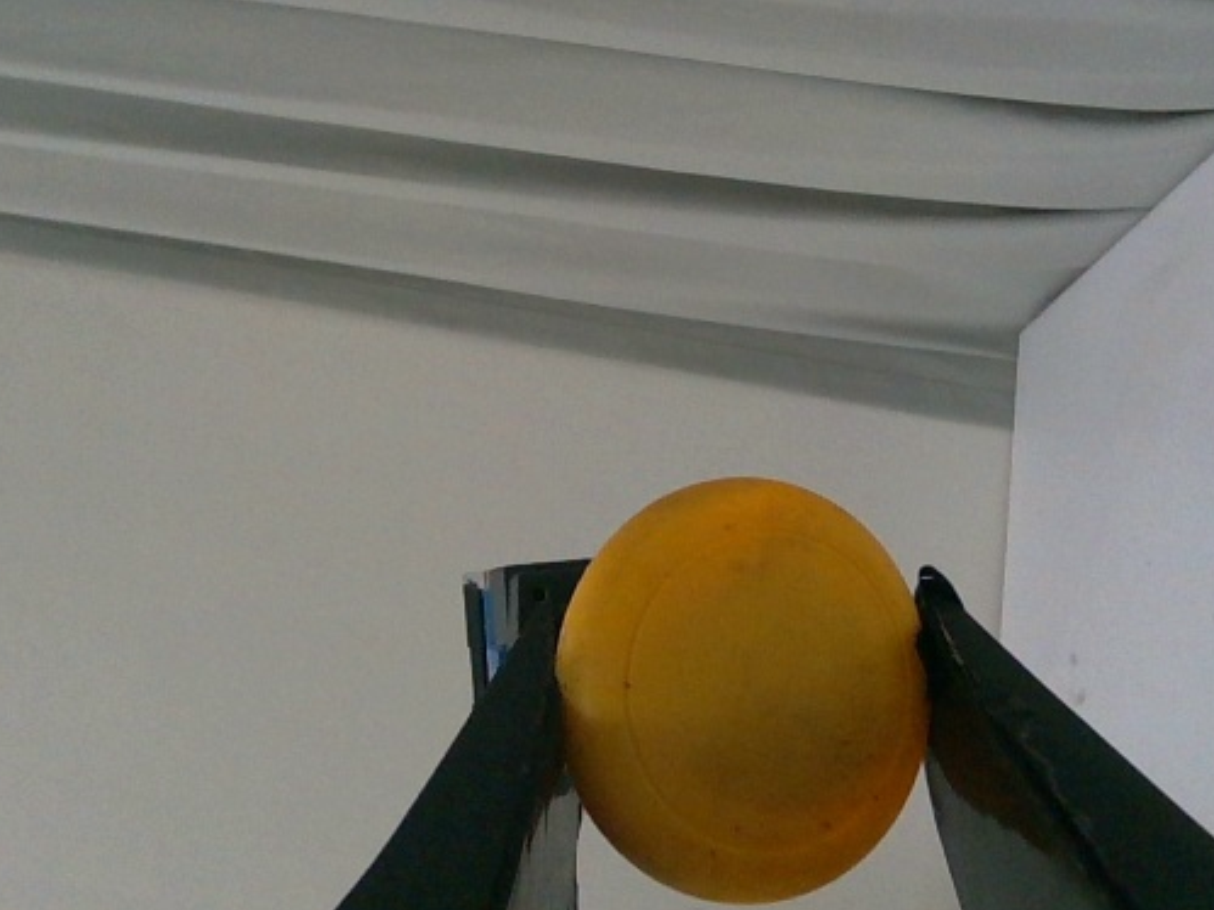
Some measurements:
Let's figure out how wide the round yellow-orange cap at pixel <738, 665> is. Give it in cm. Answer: I'd put it at 3 centimeters.
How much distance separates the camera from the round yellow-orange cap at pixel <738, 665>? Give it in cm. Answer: 9 centimeters from the camera.
